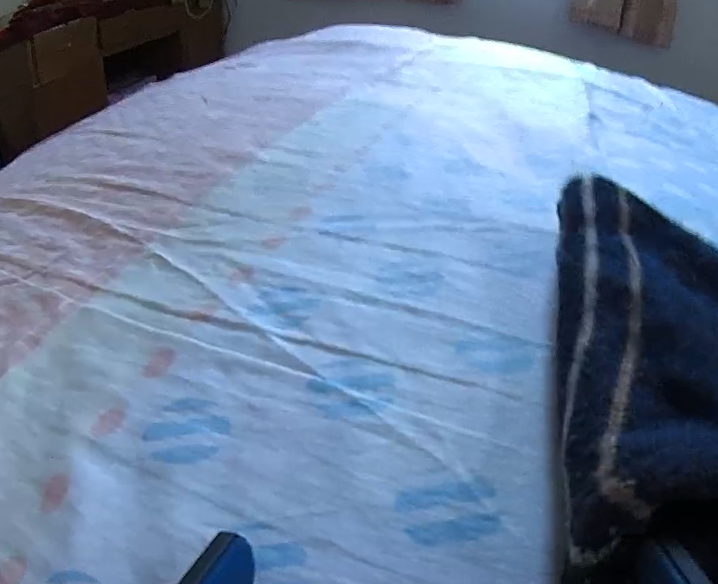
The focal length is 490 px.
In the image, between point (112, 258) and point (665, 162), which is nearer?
point (112, 258)

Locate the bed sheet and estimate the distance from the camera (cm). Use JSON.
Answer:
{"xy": [297, 337], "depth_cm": 18.4}

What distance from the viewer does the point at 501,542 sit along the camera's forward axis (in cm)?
11.5

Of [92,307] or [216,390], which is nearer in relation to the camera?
[216,390]

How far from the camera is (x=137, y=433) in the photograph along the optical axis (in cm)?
14.6

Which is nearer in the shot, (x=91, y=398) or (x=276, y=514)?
(x=276, y=514)

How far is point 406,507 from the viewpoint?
0.12m

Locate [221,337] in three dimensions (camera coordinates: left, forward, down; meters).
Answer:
(0.054, 0.184, 0.016)

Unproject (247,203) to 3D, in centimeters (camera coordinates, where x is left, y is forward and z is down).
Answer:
(6.5, 27.4, -5.3)

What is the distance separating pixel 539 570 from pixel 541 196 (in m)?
0.24

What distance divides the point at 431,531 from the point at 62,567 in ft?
0.36

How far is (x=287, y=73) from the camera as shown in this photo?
58.0 cm

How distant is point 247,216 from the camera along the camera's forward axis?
0.859 ft

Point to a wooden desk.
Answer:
[76, 58]

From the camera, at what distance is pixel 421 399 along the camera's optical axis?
0.521 ft

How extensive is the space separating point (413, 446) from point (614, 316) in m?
0.09

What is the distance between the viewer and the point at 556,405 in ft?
0.51

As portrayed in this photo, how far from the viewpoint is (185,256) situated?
0.23 meters
